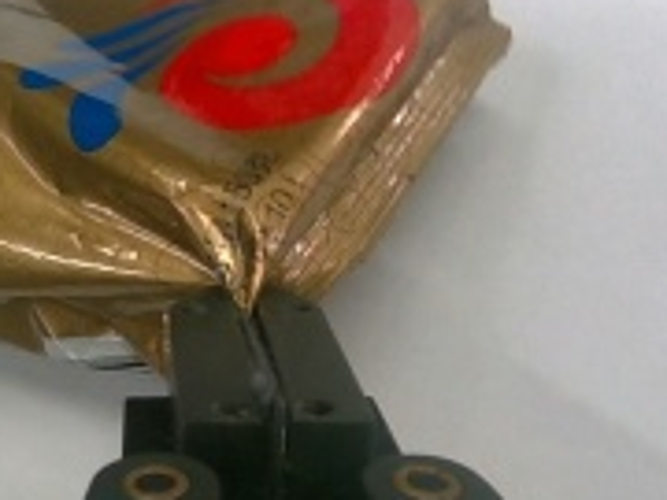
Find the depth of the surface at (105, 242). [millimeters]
The depth of the surface at (105, 242) is 105 mm.
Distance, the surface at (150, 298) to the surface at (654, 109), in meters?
The straight-line distance between the surface at (150, 298) and the surface at (654, 109) is 0.103 m.
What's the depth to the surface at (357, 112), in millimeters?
Relative to the camera, the surface at (357, 112) sits at a depth of 110 mm.
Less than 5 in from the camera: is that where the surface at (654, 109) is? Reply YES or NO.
NO
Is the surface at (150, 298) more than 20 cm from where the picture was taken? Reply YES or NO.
NO
